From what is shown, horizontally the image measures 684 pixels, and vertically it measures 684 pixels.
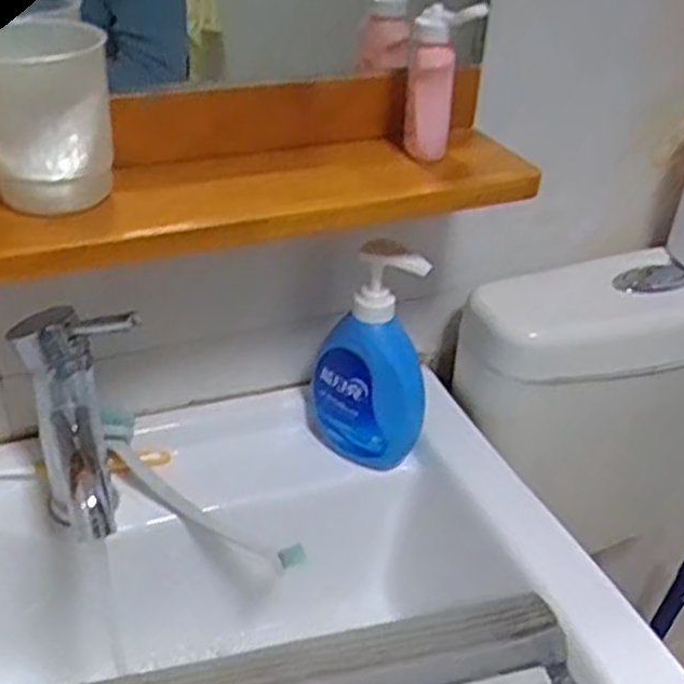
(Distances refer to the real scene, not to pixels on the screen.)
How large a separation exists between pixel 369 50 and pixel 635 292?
361 mm

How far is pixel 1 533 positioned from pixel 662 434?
102.0 centimetres

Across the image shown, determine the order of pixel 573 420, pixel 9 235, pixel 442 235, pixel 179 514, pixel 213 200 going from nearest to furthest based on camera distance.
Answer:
pixel 9 235 < pixel 213 200 < pixel 179 514 < pixel 442 235 < pixel 573 420

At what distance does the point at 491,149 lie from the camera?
67.8cm

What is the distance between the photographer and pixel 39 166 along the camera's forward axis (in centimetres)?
51.1

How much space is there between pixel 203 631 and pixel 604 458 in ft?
2.919

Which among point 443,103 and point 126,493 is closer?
point 443,103

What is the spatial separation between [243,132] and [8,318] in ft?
0.783

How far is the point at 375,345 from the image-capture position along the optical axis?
0.700m

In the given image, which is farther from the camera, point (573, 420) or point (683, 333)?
point (573, 420)

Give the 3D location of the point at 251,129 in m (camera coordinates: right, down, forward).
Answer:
(-0.068, -0.159, 0.628)

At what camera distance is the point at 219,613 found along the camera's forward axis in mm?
784

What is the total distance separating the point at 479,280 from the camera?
0.794 metres

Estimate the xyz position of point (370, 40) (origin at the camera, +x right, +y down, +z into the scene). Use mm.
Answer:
(23, -241, 670)

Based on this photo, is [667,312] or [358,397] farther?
[667,312]

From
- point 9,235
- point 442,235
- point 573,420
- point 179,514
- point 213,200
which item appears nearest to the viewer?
point 9,235

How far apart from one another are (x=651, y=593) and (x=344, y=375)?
762mm

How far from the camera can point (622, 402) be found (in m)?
1.314

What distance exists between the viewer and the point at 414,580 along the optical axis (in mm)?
752

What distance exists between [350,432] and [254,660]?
0.341 m

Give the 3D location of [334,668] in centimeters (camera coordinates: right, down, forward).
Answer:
(-0.4, 17.0, 42.7)

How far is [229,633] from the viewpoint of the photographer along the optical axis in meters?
0.792

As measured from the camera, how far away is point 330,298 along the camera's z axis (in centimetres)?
77.2
